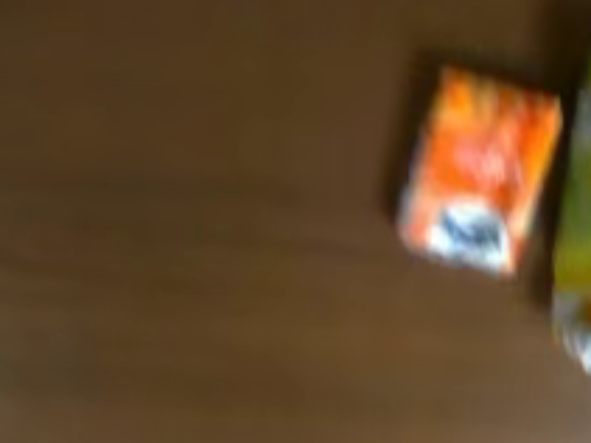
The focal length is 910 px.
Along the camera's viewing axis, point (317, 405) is 43.1 cm out.
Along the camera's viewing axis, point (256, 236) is 43.2 cm out.
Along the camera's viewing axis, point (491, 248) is 38.8 cm out.
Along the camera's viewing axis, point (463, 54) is 41.4 cm out.
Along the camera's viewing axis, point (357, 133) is 42.4 cm out.
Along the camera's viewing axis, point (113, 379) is 44.5 cm out.
